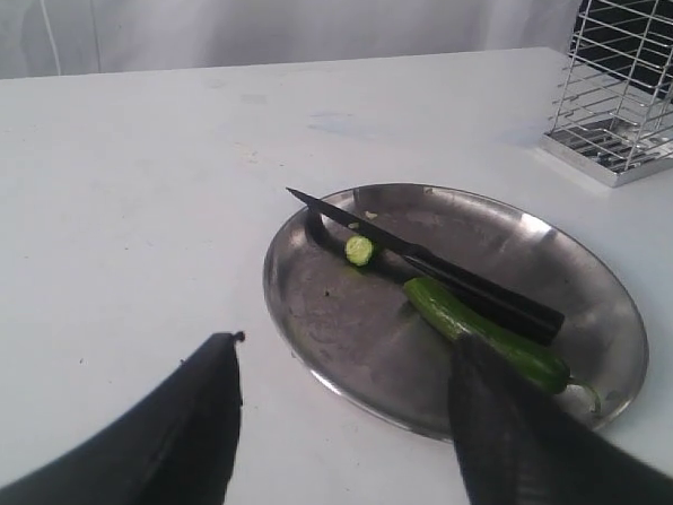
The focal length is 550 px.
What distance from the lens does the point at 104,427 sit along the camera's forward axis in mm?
273

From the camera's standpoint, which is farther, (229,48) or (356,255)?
(229,48)

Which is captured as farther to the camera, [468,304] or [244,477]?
[468,304]

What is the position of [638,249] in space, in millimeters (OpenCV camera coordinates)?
(247, -3, 458)

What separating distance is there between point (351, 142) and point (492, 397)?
50.7 centimetres

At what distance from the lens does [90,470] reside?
0.07 meters

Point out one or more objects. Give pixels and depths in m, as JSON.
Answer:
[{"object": "plate", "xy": [590, 283], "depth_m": 0.387}, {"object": "white table", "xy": [127, 203], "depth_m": 0.438}, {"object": "knife", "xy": [454, 278], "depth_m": 0.373}, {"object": "small slice", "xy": [358, 250], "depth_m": 0.394}, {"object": "vegetable", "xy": [437, 304], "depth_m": 0.343}]

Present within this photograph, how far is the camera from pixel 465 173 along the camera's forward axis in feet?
1.79

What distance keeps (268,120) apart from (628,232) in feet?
1.23

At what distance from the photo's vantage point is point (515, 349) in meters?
0.31

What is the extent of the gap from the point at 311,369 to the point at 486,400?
0.22m

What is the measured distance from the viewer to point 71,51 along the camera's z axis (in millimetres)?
665

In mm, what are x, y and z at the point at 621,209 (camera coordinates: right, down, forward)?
(262, -40, 513)

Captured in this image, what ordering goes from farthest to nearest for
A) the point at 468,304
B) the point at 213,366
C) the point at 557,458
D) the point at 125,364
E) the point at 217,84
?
1. the point at 217,84
2. the point at 468,304
3. the point at 125,364
4. the point at 213,366
5. the point at 557,458

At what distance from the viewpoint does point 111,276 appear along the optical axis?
0.36 metres

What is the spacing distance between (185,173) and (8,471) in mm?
291

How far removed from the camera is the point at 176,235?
0.41 metres

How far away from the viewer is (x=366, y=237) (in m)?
0.40
